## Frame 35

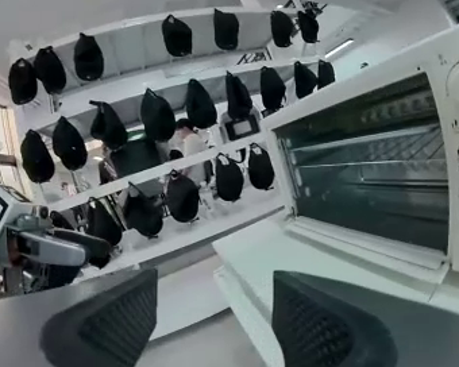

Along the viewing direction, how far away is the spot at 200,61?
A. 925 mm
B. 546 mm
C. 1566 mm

C

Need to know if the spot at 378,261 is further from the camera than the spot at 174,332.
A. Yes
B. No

B

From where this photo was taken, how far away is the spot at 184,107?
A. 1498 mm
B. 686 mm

A

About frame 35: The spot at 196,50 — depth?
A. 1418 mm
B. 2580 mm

A

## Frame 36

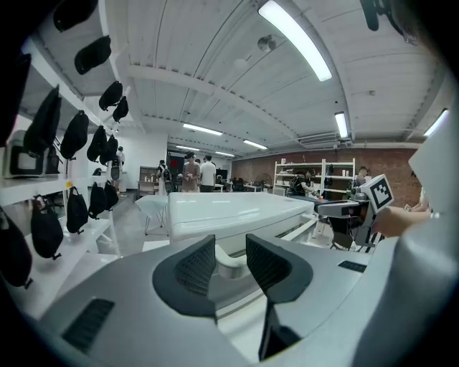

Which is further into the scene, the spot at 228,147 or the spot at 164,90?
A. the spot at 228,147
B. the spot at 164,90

A

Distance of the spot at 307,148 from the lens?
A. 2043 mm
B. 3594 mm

B

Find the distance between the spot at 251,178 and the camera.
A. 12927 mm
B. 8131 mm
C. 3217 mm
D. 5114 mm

D

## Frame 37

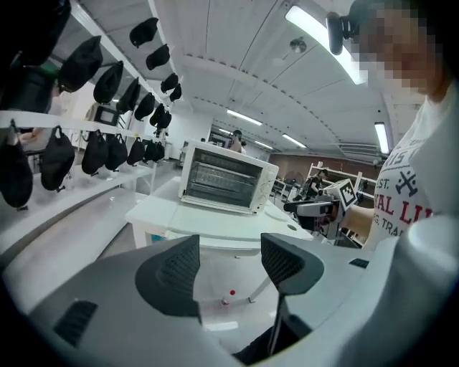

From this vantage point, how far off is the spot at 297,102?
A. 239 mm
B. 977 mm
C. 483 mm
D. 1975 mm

D

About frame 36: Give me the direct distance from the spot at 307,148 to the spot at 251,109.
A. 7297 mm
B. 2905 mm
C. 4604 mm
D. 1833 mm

B

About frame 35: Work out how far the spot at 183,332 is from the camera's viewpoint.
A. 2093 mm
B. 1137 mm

B

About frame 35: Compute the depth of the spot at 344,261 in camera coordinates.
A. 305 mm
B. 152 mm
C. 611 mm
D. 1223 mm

A

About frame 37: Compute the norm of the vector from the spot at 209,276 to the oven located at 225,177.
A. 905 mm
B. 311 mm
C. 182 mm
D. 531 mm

A

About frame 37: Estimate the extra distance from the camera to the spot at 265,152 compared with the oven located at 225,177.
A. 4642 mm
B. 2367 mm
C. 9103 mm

A

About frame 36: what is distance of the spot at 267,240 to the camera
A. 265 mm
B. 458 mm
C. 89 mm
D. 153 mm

C

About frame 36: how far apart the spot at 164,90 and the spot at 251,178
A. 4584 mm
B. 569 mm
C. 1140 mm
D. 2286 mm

A

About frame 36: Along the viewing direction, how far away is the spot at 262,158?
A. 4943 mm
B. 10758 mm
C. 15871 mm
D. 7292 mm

A

